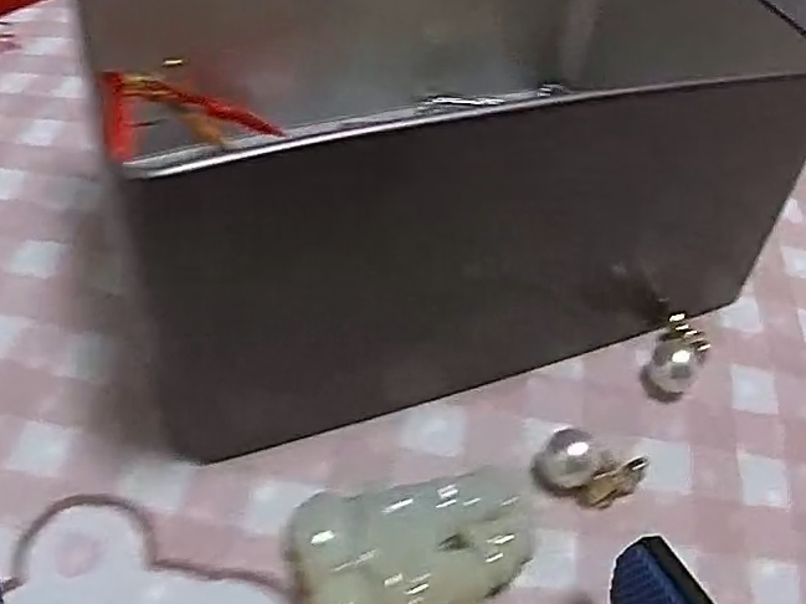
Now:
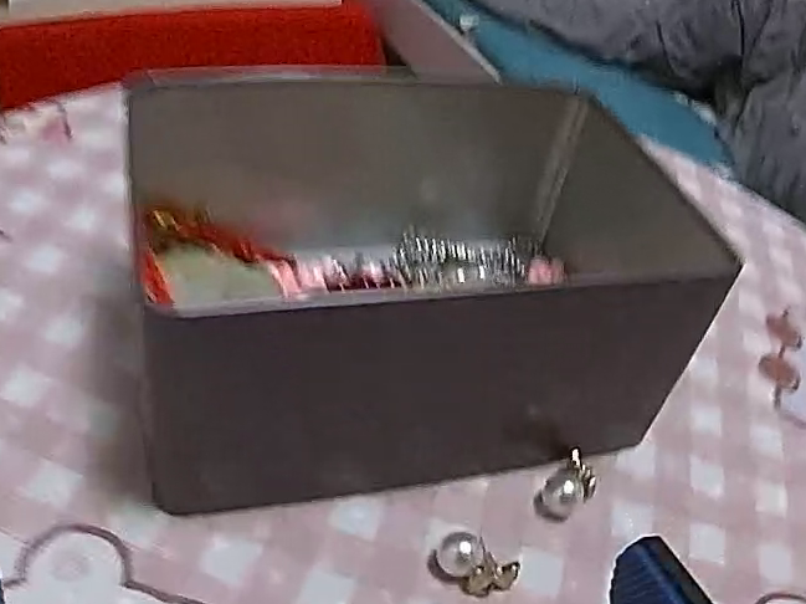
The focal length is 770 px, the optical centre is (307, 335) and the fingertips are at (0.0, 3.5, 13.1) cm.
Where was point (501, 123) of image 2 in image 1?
out of view
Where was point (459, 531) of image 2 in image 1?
[564, 430]
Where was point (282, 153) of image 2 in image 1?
[265, 0]
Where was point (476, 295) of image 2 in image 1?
[526, 110]
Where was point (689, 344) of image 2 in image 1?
[795, 160]
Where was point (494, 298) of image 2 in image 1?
[550, 113]
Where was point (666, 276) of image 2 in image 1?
[756, 76]
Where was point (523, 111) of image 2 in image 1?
out of view
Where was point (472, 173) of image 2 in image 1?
[489, 5]
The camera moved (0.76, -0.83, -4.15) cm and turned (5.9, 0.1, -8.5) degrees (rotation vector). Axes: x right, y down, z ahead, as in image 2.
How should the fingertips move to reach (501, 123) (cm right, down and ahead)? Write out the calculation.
Same point in image 1: out of view, so can't triangulate
Estimated depth ≈ 22.8 cm
Right of the camera ≈ 6.0 cm
Down from the camera ≈ -6.6 cm
From the fingertips = (right, down, depth) - fingertips = (6.0, -6.6, 22.8) - (0.0, 3.5, 13.1) = (6.0, -10.1, 9.7) cm
If I closed now, would that point be between the fingertips? no
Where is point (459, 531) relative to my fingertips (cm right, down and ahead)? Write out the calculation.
Same point in image 1: (564, 430)
Lens distortion: small
Without the rotation = (564, 430) rotated by (-5.9, -0.1, 8.5) degrees = (545, 549)
Parallax in x = 545 - 459 = 86 px
Pixels from centre = 545 - 307 = 238 px
Depth = (focal length × move right - pixels from centre × move ahead) / parallax = (770 × 0.76 - 238 × (-4.15)) / 86 = (585.2 - (-987.7)) / 86 = 1572.9 / 86 = 18.3 cm
Right of the camera ≈ 3.7 cm
Down from the camera ≈ 4.8 cm
From the fingertips = (right, down, depth) - fingertips = (3.7, 4.8, 18.3) - (0.0, 3.5, 13.1) = (3.7, 1.3, 5.2) cm
If I closed now, would that point be between the fingertips? no
